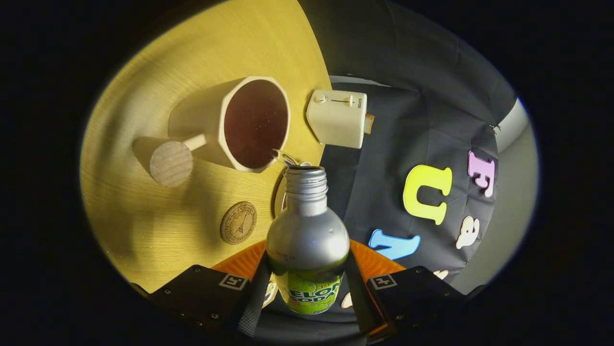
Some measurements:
Q1. Can you tell how far point (x=405, y=232) is from the camera? (in cm) Roughly is fine.
A1. about 62 centimeters

Q2. Estimate the real-world distance between the coaster at (x=239, y=222) and the bottle at (x=307, y=240). (in cm) Roughly is fine.
A2. about 21 centimeters

Q3. Determine whether the coaster at (x=239, y=222) or the bottle at (x=307, y=240) is closer to the camera.
A3. the bottle

Q4. Find the distance between point (x=371, y=218) and point (x=405, y=232). (in cm) Roughly is fine.
A4. about 20 centimeters

Q5. Depth estimate for point (x=218, y=151), please. (in cm) Roughly is fine.
A5. about 8 centimeters

Q6. How far back from the lens is point (x=226, y=77)? (in cm) Roughly is fine.
A6. about 15 centimeters

Q7. Tell me the distance between point (x=414, y=105) and point (x=232, y=223). (in cm) Roughly is fine.
A7. about 106 centimeters

Q8. Which is farther away in this picture, point (x=346, y=216) or point (x=232, y=223)?
A8. point (x=346, y=216)

